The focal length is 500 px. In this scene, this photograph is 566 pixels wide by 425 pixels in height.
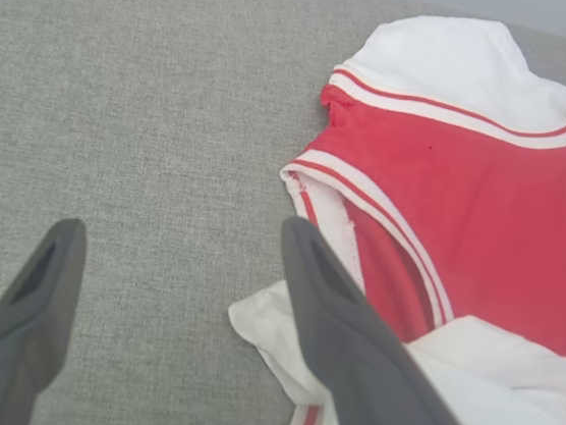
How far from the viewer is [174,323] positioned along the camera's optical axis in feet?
0.626

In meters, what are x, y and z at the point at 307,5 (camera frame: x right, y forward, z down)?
(0.017, 0.350, -0.144)

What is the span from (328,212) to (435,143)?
3.24 inches

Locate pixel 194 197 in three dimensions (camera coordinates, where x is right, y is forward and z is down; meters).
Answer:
(-0.040, 0.226, -0.007)

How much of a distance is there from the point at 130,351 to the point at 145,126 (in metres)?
0.112

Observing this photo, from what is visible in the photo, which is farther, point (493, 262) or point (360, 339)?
point (493, 262)

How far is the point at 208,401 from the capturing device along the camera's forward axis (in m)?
0.180

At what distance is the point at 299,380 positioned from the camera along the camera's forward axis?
7.58 inches

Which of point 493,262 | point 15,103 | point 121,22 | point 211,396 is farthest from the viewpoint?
point 121,22

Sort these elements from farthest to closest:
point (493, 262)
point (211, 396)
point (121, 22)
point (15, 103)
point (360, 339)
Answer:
1. point (121, 22)
2. point (493, 262)
3. point (15, 103)
4. point (211, 396)
5. point (360, 339)

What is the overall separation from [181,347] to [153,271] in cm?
3.3

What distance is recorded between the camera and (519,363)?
8.03 inches

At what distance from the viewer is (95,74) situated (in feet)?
0.823

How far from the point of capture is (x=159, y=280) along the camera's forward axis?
0.651 feet

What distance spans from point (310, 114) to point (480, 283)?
118 millimetres

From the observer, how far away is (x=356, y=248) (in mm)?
230

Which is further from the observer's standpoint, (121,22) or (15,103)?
(121,22)

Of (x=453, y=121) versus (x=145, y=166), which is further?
(x=453, y=121)

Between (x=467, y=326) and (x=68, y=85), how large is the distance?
21.3 centimetres

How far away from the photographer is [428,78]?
0.315 m

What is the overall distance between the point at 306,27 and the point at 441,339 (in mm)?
218

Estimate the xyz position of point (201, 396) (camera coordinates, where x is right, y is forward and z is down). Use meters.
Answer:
(-0.030, 0.180, 0.067)

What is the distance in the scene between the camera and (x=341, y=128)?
0.266 metres
